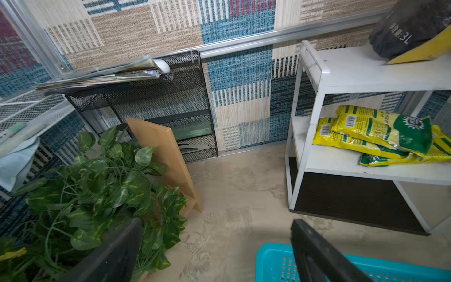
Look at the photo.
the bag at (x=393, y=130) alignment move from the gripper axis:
right 335 mm, down 37 mm
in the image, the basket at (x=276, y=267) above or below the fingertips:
below
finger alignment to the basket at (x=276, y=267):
right 118 mm, down 275 mm
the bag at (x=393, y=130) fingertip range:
397 mm
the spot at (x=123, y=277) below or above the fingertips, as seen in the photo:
below
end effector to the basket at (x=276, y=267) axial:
109 mm
